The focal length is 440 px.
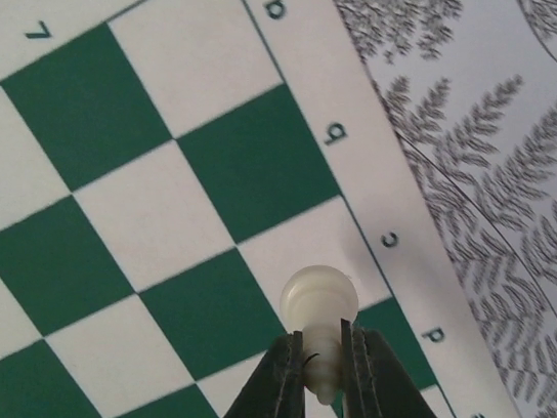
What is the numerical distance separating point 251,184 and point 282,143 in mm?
16

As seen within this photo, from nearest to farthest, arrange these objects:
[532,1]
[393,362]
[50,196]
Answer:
[393,362], [532,1], [50,196]

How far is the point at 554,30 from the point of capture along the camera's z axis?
0.114 m

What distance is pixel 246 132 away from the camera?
0.425 ft

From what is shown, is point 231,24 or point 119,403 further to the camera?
point 119,403

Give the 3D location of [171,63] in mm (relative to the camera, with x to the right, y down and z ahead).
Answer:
(-30, -41, 127)

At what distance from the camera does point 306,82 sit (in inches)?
4.89

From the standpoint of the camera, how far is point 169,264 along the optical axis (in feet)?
0.469

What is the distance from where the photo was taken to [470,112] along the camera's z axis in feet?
0.402

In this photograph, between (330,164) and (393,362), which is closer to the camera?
(393,362)

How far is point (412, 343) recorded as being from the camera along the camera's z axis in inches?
5.60

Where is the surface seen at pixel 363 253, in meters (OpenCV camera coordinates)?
(0.027, 0.014, 0.136)

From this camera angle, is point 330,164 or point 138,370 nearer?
point 330,164

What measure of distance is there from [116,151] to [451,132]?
0.326 ft

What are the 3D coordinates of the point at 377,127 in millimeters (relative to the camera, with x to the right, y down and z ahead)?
(29, -24, 125)

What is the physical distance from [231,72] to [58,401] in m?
0.127

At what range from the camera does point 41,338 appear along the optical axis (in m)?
0.154

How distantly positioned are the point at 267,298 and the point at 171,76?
0.073 m

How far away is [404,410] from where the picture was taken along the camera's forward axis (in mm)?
59

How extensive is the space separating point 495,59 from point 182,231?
105 mm

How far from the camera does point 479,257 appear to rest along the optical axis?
0.439 ft

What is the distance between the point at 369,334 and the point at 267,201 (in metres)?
0.058

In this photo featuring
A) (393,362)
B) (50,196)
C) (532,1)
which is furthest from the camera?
(50,196)
